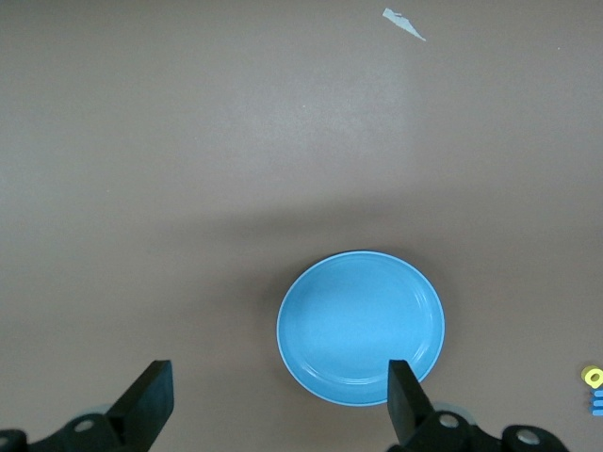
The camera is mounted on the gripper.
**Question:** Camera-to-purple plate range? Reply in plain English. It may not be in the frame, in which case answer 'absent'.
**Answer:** absent

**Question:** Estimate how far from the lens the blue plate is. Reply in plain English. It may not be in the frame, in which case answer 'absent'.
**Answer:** 0.447 m or so.

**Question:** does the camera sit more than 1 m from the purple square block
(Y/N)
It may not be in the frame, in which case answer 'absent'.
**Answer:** absent

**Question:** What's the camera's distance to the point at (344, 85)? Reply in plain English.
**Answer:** Somewhere near 0.401 m.

